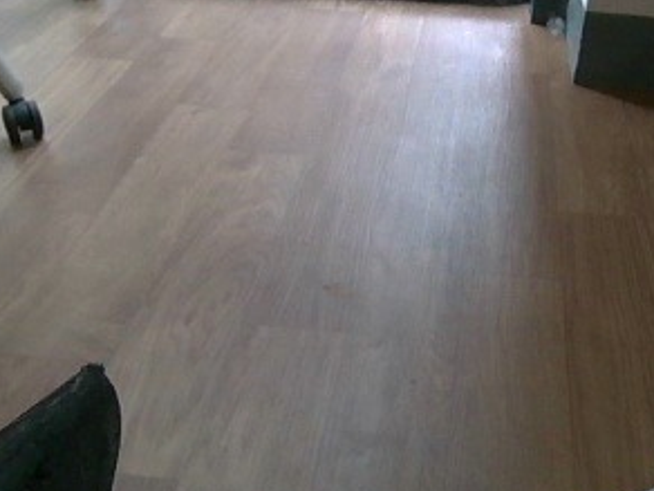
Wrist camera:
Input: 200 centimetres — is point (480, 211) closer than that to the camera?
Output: Yes.
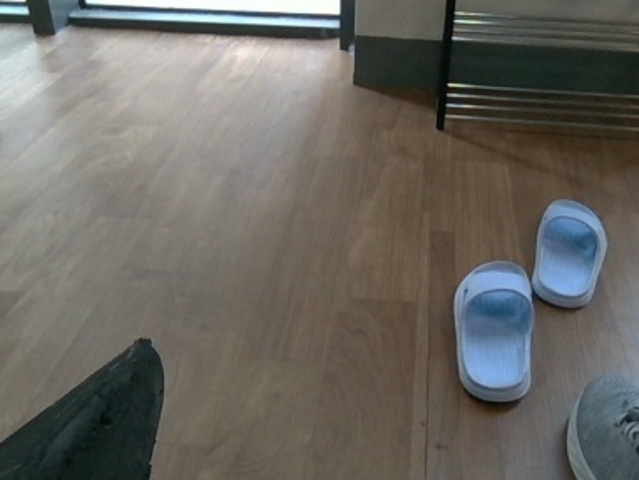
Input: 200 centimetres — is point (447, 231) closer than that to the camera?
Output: Yes.
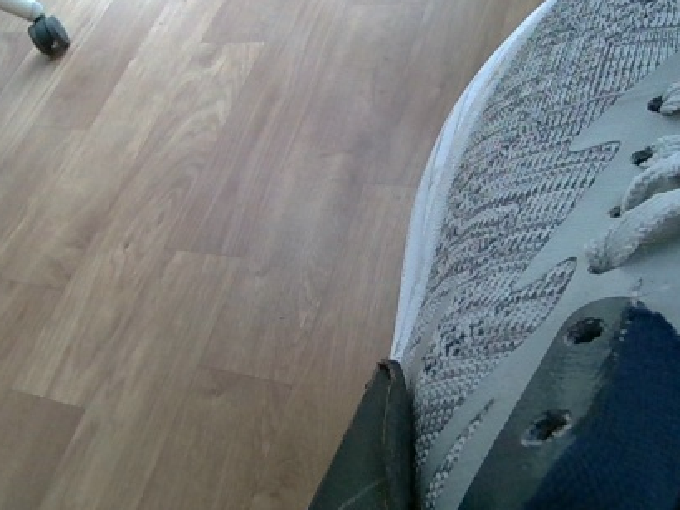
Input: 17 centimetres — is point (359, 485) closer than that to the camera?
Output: Yes.
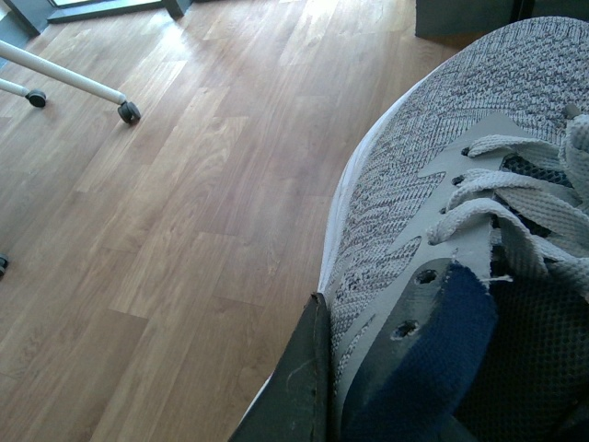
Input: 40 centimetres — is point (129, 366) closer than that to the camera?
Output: No.
